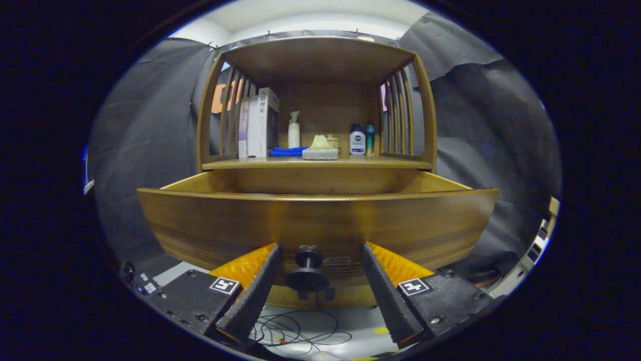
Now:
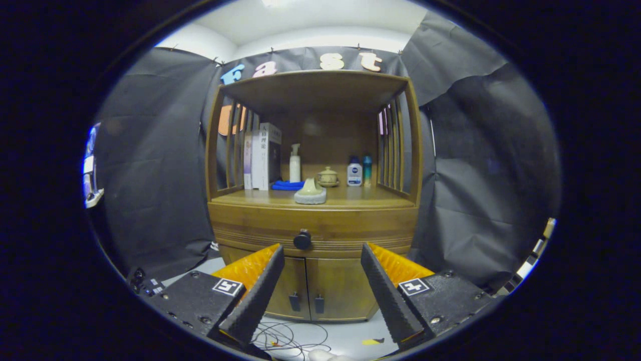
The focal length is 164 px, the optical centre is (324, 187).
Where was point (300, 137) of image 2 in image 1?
[299, 107]
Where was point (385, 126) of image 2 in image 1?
[389, 97]
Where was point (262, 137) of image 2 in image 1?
[261, 101]
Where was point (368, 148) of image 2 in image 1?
[370, 119]
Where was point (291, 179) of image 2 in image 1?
[291, 146]
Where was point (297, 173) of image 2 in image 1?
[297, 140]
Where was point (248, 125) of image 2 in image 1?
[245, 95]
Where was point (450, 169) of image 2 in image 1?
[449, 147]
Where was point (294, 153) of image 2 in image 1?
[293, 121]
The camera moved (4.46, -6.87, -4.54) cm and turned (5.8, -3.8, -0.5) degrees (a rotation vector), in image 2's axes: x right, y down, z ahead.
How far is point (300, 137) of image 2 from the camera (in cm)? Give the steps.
Match in image 1: (299, 107)
Lens distortion: too large to triangulate
Depth by eye: about 67.2 cm
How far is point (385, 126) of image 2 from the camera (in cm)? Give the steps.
Match in image 1: (389, 97)
Lens distortion: too large to triangulate
Depth by eye: about 54.0 cm
